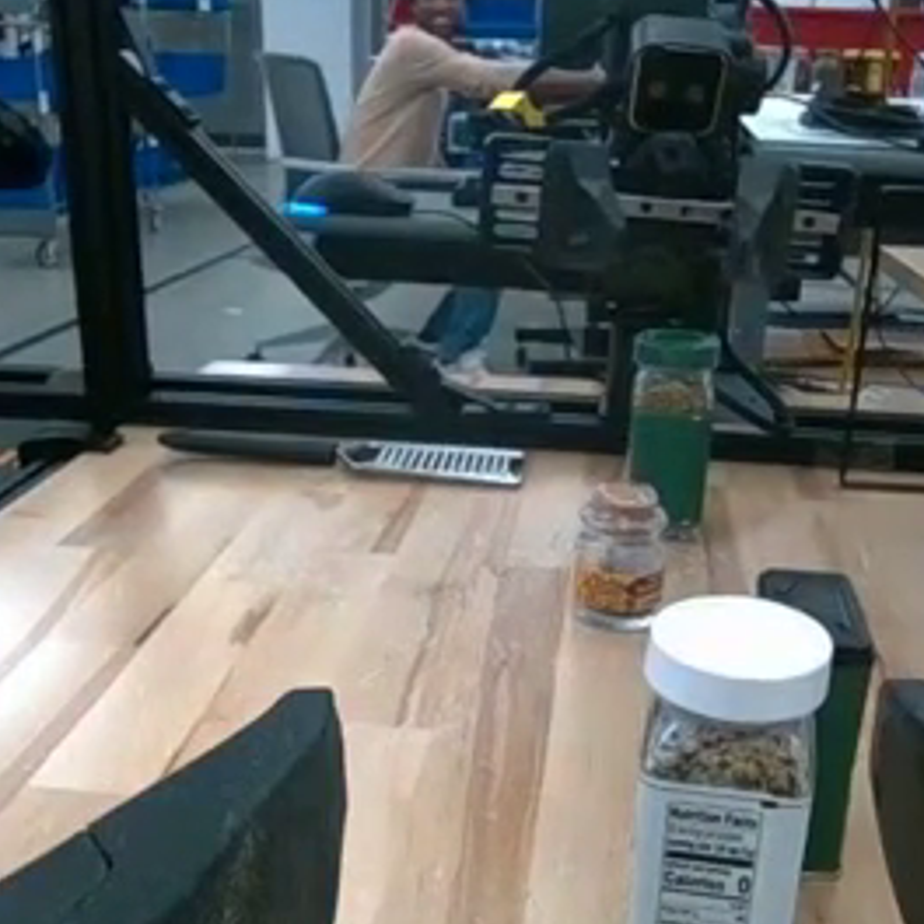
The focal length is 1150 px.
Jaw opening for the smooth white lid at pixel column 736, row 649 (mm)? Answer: 42 mm
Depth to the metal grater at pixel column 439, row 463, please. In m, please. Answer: 0.720 m
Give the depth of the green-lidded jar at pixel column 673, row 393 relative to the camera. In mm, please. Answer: 579 mm
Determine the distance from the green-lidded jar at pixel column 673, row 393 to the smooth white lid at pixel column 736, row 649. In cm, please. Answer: 32.3 cm
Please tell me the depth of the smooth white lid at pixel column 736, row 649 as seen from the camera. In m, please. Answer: 0.273 m
